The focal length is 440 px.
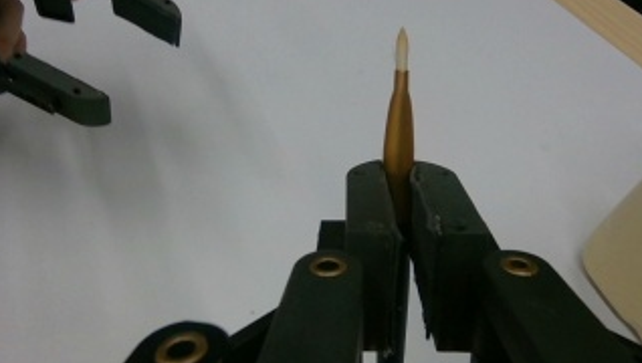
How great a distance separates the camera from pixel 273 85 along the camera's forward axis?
0.35 m

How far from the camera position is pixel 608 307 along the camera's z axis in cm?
23.3

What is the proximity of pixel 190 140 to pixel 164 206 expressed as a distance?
0.06 m

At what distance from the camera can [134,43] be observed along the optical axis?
0.38 m

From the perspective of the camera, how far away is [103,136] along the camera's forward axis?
31.8 cm

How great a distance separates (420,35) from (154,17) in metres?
0.23

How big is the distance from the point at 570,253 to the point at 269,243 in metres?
0.18

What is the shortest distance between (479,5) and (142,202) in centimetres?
34.8

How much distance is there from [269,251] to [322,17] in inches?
9.32

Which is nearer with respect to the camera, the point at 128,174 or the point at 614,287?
the point at 614,287

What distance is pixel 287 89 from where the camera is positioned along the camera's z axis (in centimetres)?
34.3

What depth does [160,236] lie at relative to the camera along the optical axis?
27.1 cm

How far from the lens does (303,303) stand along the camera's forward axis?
63mm

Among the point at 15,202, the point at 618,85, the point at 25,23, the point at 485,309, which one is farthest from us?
the point at 25,23

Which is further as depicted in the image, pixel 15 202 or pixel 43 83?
pixel 15 202

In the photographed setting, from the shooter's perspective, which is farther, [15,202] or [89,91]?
[15,202]

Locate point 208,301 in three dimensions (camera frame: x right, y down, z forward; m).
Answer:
(-0.060, 0.065, 0.246)

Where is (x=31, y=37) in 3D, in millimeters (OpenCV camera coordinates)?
(-241, -121, 383)

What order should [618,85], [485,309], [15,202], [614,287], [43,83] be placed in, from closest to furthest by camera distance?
[485,309] → [43,83] → [614,287] → [15,202] → [618,85]

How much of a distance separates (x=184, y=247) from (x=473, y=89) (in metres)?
0.24

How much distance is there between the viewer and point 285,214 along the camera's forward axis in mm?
277

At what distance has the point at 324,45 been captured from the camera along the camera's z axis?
375 mm

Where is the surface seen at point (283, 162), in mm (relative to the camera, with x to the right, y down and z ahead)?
(-25, -13, 301)
